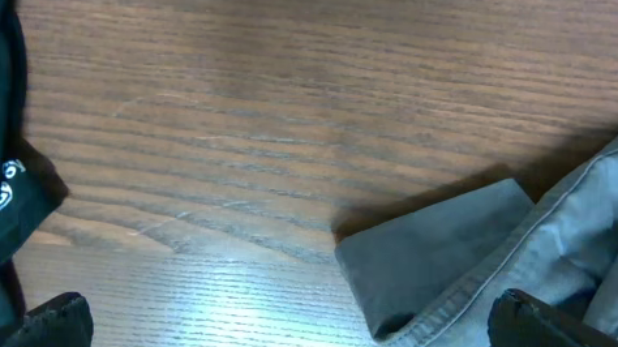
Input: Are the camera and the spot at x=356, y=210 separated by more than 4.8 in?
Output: yes
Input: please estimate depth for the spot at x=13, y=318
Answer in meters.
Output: 0.239 m
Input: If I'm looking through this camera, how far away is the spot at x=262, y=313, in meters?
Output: 0.254 m
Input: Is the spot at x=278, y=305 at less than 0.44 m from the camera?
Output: yes
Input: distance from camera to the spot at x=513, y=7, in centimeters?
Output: 25.0 cm
